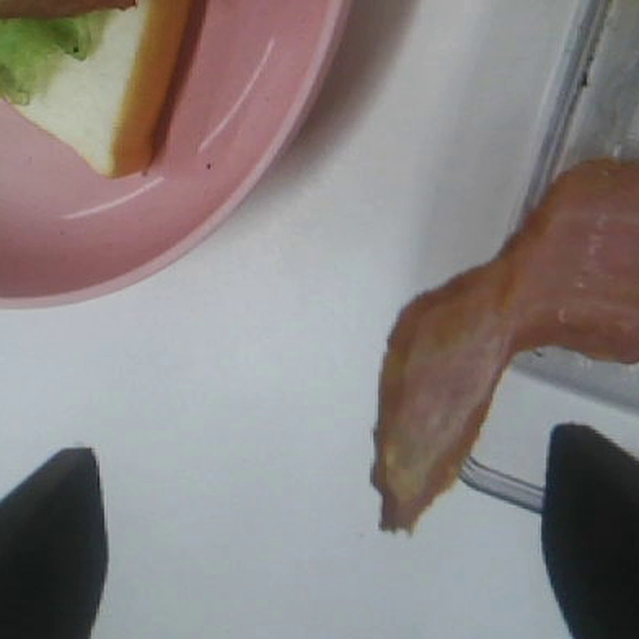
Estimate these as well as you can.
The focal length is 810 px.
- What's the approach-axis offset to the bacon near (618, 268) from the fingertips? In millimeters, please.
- 73 mm
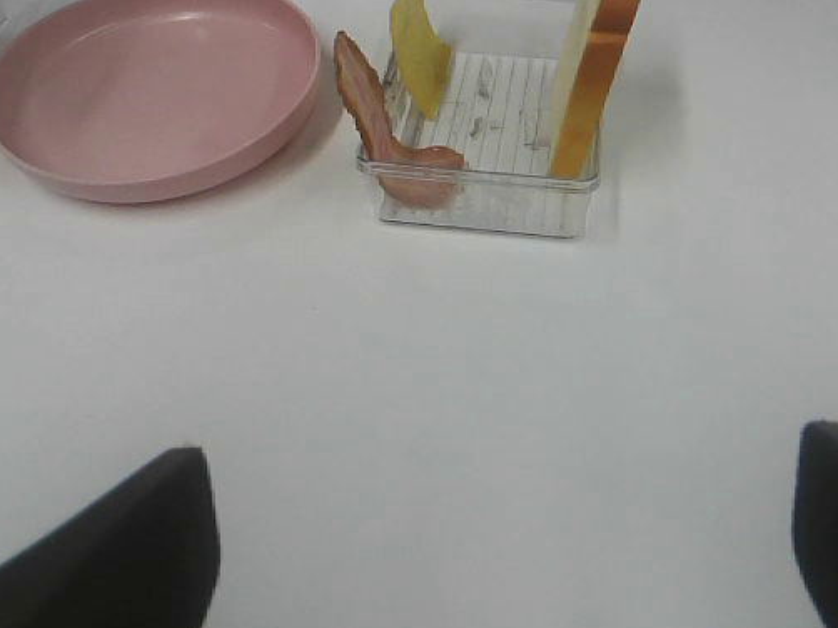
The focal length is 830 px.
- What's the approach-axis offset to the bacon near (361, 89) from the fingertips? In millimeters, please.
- 356 mm
